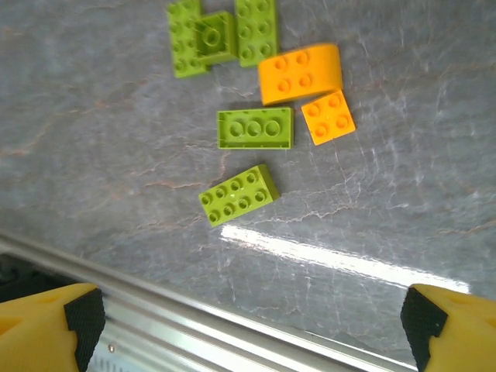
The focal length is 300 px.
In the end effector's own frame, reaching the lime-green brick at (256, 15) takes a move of 0 centimetres right, 9 centimetres up and 20 centimetres forward.
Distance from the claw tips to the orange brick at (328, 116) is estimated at 16 centimetres.
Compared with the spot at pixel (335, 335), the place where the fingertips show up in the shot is higher.
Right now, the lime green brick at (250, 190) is 16 centimetres from the gripper tips.
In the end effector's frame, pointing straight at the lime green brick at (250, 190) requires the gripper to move down.
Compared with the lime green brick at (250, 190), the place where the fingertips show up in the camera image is lower.
